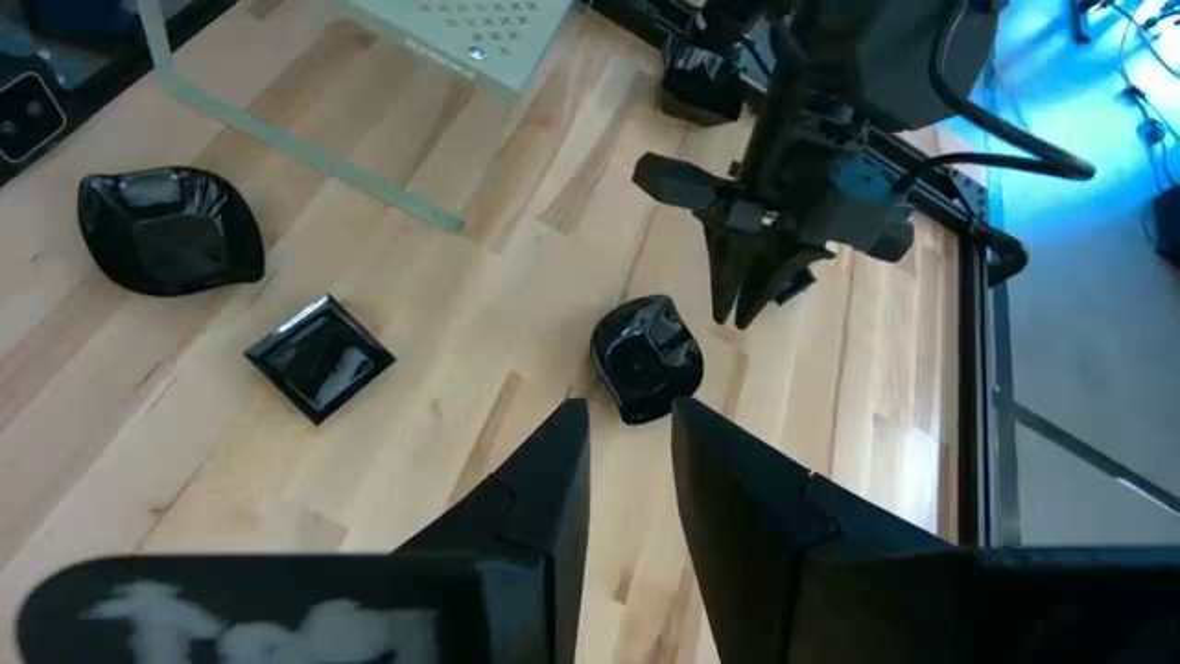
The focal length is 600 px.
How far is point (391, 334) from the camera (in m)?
0.400
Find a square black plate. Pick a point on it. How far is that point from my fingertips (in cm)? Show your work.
Where the fingertips would meet: pixel (644, 429), depth ≈ 10.9 cm
Square black plate: pixel (321, 356), depth ≈ 36.5 cm
Forward = object depth - fingertip depth = 36.5 - 10.9 = 25.6 cm
Right of the fingertips ≈ -17.2 cm
Down from the fingertips ≈ -0.1 cm
Straight-line distance = sqrt(forward^2 + right^2 + down^2) = sqrt(25.6^2 + (-17.2)^2 + (-0.1)^2) = 30.8 cm
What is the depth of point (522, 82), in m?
0.329
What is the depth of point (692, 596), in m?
0.400
